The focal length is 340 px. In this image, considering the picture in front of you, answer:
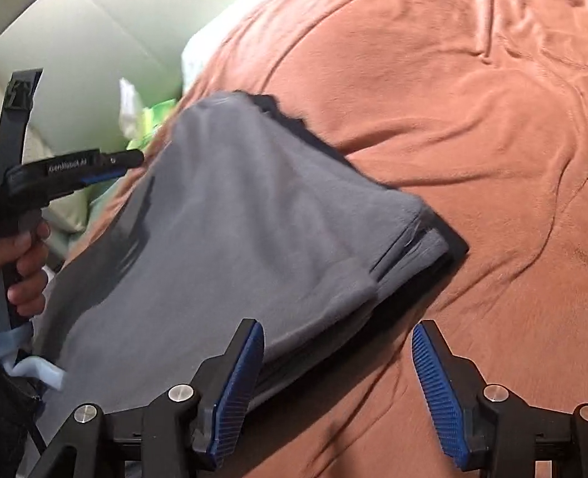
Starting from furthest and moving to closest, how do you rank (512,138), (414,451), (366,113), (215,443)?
(366,113)
(512,138)
(414,451)
(215,443)

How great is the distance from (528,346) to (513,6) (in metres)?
0.345

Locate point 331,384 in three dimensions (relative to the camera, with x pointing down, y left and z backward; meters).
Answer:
(0.081, -0.019, -0.183)

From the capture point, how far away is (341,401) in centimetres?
17.4

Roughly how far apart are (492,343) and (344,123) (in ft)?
0.709

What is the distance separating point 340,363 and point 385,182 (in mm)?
125

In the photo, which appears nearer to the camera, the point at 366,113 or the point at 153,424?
the point at 153,424

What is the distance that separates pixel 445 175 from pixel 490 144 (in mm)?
39

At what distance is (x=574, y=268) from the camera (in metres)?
0.142

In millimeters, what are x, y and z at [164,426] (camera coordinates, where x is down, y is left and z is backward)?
(41, 30, -66)

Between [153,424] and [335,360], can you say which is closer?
[153,424]

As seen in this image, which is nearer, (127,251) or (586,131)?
(586,131)

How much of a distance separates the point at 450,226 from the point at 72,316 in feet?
1.056

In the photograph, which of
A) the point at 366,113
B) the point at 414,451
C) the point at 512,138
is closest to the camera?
the point at 414,451

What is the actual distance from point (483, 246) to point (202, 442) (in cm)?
17.6

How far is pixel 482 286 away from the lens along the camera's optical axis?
0.555ft

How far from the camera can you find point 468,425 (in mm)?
64

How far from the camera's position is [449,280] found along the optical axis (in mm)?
182

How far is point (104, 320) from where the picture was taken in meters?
0.255

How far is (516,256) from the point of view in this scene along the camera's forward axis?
0.165 metres

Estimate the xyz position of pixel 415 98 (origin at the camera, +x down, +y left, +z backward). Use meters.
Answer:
(-0.114, -0.096, -0.256)

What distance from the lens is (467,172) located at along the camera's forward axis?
0.205 meters

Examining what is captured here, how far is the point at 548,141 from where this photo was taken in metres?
0.179
